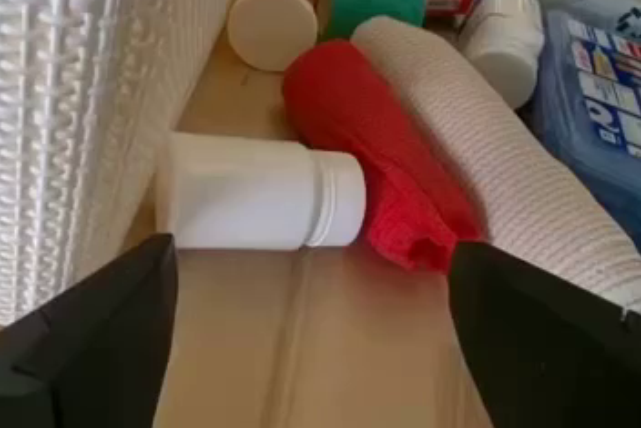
For alignment with the white bottle @ (252, 193), what lateral step should the arm take?
Answer:
0.5 inches to the left.
How far does the TCP still need to travel forward to reach the level of the white bottle @ (252, 193)?
A) 3.5 inches B) 1.8 inches C) 1.0 inches
Answer:
A) 3.5 inches
